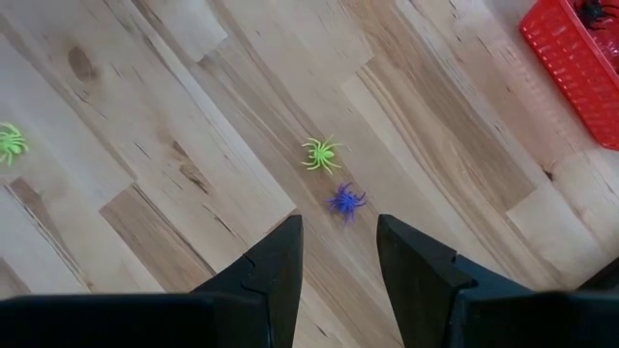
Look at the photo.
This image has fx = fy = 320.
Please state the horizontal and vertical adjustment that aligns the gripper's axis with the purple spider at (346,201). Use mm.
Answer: 15 mm right, 56 mm down
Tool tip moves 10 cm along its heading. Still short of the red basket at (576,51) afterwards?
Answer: yes
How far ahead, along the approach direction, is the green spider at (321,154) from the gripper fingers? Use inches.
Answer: 6.0 in
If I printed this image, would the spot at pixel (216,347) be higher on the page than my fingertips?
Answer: no
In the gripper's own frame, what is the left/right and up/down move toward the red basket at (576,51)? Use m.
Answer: 0.170 m right, 0.060 m up
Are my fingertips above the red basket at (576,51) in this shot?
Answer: no
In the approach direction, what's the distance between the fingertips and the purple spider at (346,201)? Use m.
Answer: 0.139 m
